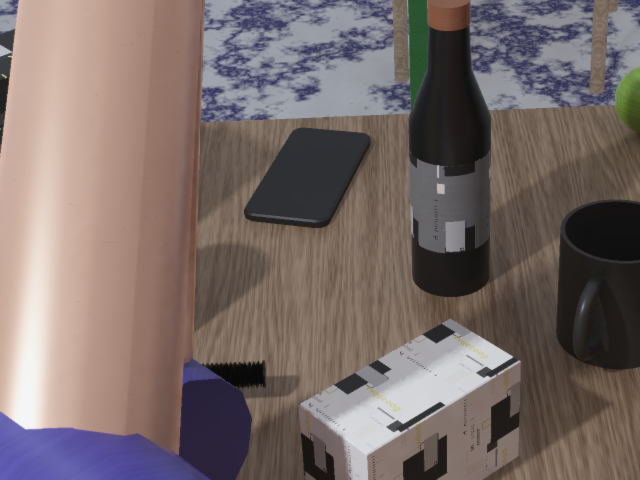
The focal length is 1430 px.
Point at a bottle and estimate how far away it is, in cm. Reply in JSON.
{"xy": [450, 161], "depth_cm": 102.7}
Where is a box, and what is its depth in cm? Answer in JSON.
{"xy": [418, 413], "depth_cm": 85.6}
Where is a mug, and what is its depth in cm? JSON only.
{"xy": [600, 284], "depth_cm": 96.2}
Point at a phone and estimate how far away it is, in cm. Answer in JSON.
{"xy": [308, 178], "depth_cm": 123.7}
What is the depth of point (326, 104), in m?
2.76
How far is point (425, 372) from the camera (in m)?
0.89
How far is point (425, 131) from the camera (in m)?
1.02
